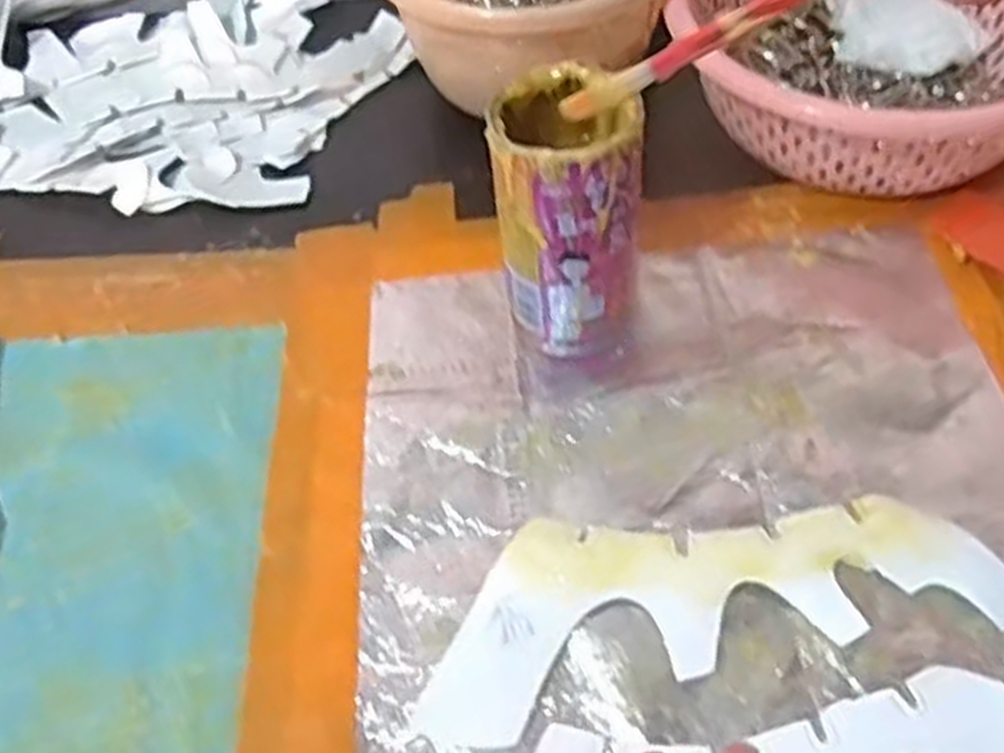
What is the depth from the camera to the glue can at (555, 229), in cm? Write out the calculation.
Opposite edges: (564, 62), (564, 359)
Physical size across the line of sight ≈ 13.5 cm
Size in pixels = 359 - 62 = 297 px
Focal length ≈ 1020 px
Distance = focal length * physical size / size in pixels = 1020 * 13.5 / 297 = 46.4 cm
